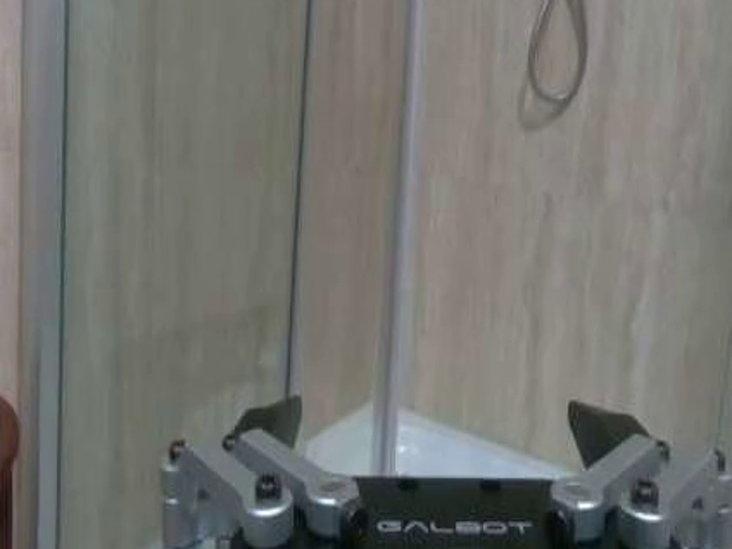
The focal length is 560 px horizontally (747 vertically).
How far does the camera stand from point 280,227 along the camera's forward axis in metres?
1.087

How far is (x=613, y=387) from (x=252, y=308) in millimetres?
746

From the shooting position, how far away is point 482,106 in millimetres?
1268

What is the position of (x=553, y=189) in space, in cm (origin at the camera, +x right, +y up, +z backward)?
(41.3, 14.1, -120.0)

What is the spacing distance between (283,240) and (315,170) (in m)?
0.146

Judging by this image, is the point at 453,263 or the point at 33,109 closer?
the point at 33,109

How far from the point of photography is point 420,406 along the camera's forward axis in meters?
1.403

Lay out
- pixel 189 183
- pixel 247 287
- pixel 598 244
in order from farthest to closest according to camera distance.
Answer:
pixel 598 244 > pixel 247 287 > pixel 189 183

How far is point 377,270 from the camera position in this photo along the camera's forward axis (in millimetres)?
1418

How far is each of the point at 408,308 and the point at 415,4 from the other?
1.822 ft

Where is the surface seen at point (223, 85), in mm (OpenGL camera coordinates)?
(-227, 231, -922)

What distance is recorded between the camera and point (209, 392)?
98.5 centimetres

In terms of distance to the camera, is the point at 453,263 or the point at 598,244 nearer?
the point at 598,244

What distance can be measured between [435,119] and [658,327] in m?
0.599

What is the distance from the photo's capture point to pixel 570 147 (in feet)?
3.855

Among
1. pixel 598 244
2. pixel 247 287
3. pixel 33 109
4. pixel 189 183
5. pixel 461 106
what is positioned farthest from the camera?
pixel 461 106

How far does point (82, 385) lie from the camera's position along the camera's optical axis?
0.780 m

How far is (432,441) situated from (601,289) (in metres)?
0.472

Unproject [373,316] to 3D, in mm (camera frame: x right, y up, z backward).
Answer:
(25, -77, -1430)

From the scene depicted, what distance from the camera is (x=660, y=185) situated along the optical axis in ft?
3.577

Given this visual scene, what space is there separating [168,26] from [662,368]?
1018 mm

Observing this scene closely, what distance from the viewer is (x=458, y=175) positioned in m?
1.308
